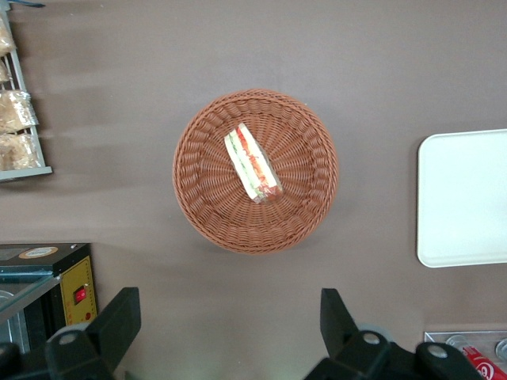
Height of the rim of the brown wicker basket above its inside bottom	46 millimetres
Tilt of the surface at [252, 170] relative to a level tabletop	39°
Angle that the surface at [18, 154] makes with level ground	11°
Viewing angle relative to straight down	9°
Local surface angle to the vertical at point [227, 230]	37°
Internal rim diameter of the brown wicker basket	275 millimetres
